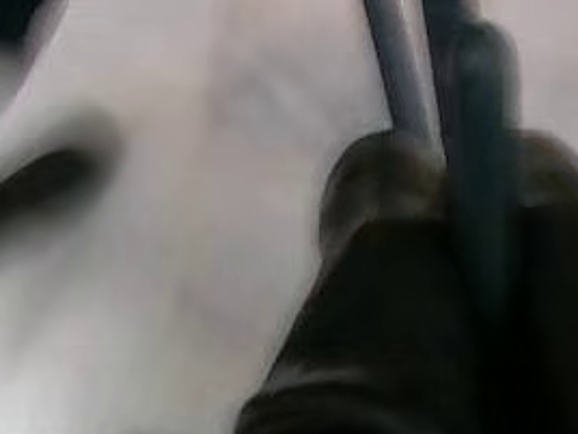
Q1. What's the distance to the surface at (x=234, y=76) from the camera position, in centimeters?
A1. 79 cm

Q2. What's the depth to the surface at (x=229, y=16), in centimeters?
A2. 80 cm

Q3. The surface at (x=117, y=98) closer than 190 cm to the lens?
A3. yep

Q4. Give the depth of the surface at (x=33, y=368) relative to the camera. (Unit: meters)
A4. 0.75 m

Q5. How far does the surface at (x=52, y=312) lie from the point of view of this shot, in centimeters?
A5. 76 cm

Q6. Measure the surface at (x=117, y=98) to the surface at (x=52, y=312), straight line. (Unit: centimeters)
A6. 19 cm

